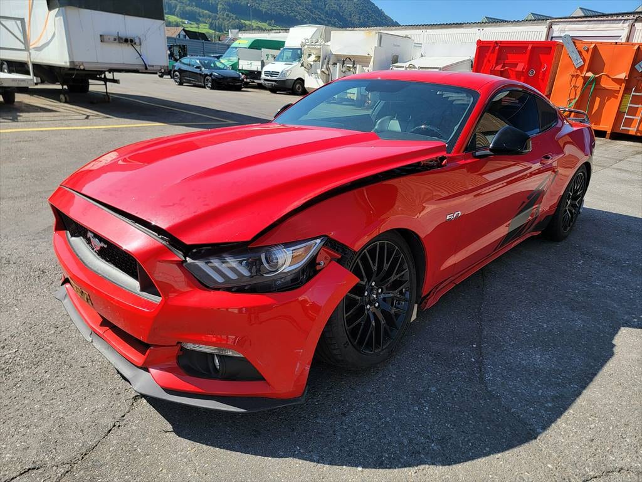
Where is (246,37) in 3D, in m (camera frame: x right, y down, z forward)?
(-4.49, -12.27, 27.53)

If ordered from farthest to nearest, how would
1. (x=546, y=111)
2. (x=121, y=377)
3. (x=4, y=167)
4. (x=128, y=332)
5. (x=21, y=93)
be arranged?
(x=21, y=93) > (x=4, y=167) > (x=546, y=111) > (x=121, y=377) > (x=128, y=332)

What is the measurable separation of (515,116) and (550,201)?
39.4 inches

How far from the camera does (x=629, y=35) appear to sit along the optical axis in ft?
63.5

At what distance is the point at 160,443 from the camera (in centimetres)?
204

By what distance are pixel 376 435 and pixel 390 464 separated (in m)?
0.17

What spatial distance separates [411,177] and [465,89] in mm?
1218

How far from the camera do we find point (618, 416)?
7.79ft

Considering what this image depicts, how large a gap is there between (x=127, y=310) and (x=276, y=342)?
632 millimetres

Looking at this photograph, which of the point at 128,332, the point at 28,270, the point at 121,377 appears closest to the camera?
the point at 128,332

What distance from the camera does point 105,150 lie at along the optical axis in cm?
755

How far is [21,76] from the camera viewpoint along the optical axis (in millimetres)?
10836

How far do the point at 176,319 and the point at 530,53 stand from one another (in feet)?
48.3

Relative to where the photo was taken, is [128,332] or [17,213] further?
[17,213]

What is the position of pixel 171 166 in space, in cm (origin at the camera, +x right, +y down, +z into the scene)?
(-75, -38, 230)

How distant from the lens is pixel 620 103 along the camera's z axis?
492 inches

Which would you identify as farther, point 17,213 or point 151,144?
point 17,213

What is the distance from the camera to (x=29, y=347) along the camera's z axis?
2.63 meters

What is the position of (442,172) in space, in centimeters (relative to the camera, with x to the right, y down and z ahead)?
(71, -40, 265)

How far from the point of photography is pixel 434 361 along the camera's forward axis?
107 inches

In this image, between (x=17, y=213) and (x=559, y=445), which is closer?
(x=559, y=445)

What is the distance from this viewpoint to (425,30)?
2758cm

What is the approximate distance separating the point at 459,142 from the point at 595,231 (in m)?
3.37
